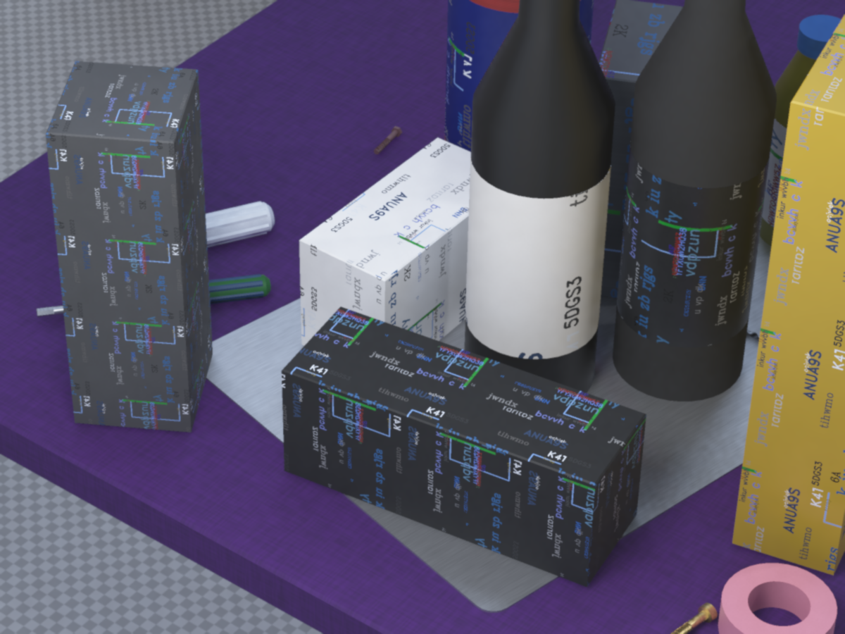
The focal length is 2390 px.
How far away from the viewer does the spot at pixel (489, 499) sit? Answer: 125 cm
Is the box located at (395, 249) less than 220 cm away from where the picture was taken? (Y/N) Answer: Y
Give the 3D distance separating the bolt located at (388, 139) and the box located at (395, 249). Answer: 23 cm
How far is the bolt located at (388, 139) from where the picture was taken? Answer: 156 cm
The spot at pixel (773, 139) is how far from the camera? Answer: 144 cm
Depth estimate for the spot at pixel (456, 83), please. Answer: 146 cm
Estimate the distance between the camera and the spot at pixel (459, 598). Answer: 124 cm
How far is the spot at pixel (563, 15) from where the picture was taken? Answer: 122 cm
